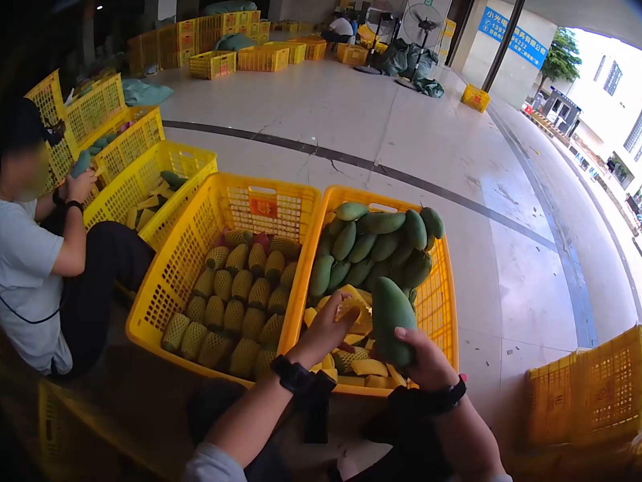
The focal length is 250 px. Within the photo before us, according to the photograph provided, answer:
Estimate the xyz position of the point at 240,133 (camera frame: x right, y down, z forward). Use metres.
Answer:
(-0.564, -0.735, 1.522)

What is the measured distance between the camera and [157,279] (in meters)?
0.563

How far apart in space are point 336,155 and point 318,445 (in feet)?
4.709

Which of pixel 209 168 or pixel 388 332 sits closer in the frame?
pixel 388 332

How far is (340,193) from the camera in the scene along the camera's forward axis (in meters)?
0.801

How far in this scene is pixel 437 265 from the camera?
0.708 metres

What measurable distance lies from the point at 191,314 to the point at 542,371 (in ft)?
4.509

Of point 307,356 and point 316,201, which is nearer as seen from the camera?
point 307,356

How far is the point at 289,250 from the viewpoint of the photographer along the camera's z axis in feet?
3.059

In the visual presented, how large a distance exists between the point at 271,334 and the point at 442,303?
511 millimetres

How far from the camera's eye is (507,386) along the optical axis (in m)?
0.670

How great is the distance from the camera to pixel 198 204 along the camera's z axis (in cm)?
73.3

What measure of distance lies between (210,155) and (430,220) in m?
0.818

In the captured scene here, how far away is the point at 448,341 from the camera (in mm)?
524

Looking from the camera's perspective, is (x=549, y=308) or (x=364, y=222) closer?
(x=364, y=222)

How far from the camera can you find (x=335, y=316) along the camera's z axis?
13.65 inches

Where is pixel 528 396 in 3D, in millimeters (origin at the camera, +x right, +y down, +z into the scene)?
(849, 650, 588)

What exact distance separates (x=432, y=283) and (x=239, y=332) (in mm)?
629

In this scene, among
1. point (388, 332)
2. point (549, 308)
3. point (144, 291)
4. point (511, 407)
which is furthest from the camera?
point (549, 308)

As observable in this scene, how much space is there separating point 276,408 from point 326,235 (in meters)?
0.614

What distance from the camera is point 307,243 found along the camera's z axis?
641 mm

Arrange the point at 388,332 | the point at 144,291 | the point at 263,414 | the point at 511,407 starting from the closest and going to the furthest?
the point at 263,414 → the point at 388,332 → the point at 144,291 → the point at 511,407

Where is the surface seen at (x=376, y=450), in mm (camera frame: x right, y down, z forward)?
(148, 614, 519)
